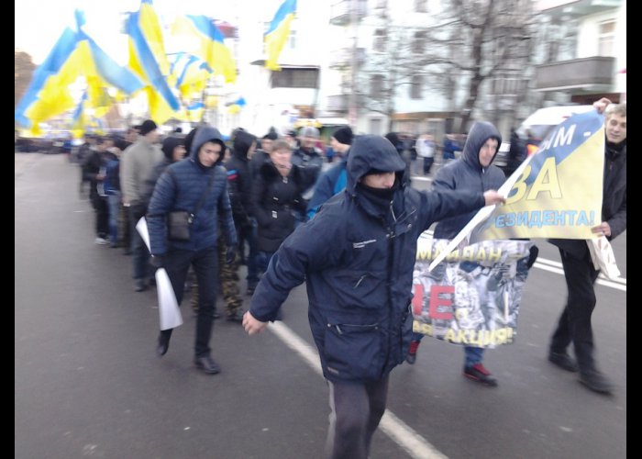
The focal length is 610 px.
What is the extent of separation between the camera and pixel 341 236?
2.78 metres

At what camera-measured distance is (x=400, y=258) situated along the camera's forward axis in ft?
9.49

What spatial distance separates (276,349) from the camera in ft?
16.8

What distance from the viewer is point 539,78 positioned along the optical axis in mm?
28891

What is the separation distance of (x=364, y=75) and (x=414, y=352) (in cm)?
3602

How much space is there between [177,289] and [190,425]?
1210 millimetres

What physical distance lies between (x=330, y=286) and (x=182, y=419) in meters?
1.63

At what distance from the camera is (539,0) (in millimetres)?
28703

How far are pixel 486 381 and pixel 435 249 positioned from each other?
3.38 feet

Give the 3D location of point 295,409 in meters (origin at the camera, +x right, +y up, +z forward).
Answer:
(-0.17, -1.19, 3.98)

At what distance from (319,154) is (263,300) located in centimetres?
586

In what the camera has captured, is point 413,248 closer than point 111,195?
Yes

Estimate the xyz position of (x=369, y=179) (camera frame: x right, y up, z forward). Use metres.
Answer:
(0.22, 0.23, 2.80)

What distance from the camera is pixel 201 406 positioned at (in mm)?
4031

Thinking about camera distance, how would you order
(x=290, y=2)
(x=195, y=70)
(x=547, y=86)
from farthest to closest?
1. (x=547, y=86)
2. (x=195, y=70)
3. (x=290, y=2)

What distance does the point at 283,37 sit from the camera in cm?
1146

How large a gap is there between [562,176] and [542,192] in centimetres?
15

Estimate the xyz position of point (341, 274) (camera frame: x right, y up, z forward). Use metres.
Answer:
(0.10, -0.21, 2.85)

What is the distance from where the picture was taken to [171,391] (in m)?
4.25

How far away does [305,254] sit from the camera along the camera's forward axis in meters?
2.78

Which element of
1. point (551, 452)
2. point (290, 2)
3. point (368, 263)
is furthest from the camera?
point (290, 2)

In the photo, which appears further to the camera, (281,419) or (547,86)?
(547,86)

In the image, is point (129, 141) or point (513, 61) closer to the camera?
point (129, 141)
